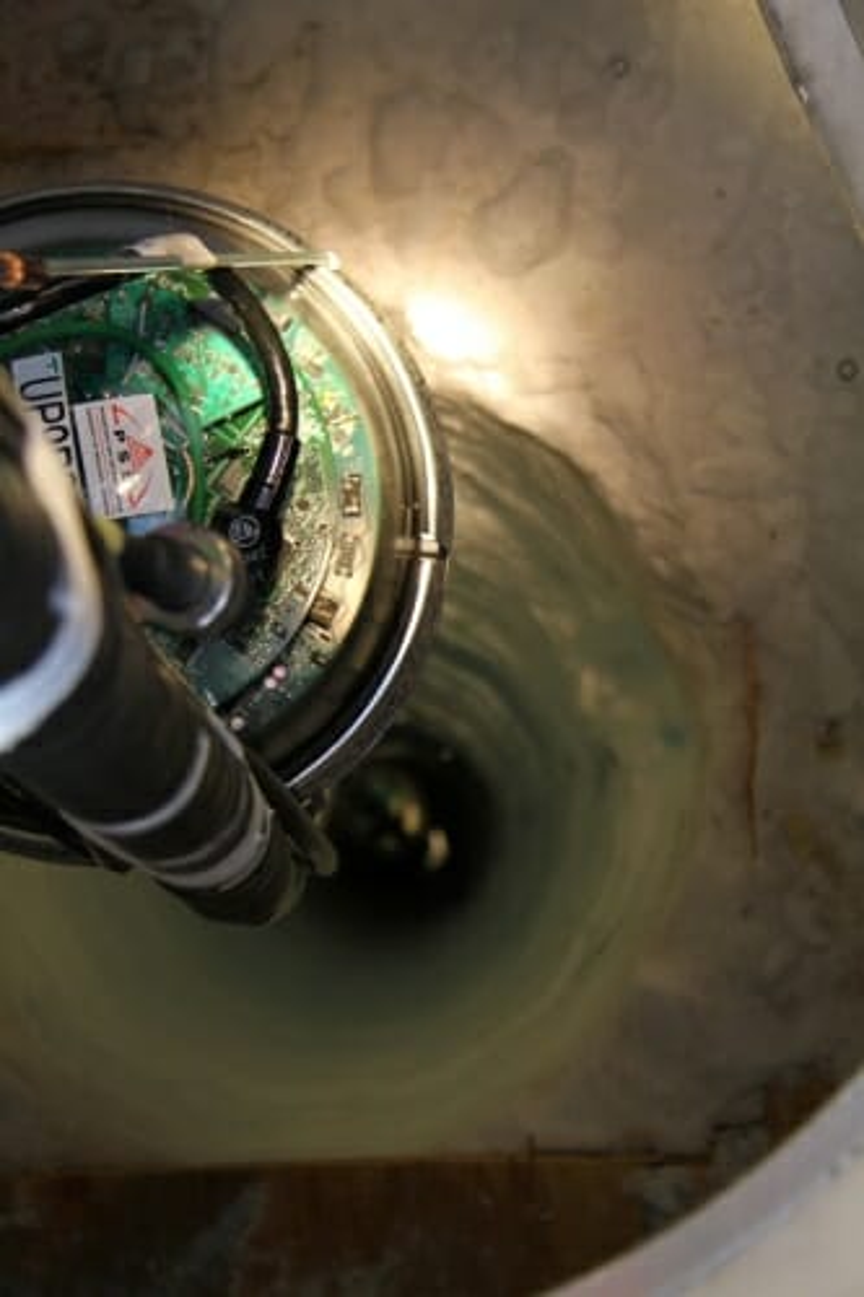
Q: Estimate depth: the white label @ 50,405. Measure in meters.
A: It's roughly 1.04 meters from the lens.
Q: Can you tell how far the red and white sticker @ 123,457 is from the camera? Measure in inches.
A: 41 inches.
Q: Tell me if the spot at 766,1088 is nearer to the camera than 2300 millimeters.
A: yes
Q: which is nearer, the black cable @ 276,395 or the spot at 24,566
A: Looks like the spot at 24,566.
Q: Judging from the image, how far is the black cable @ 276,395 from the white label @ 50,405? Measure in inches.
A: Approximately 4 inches.
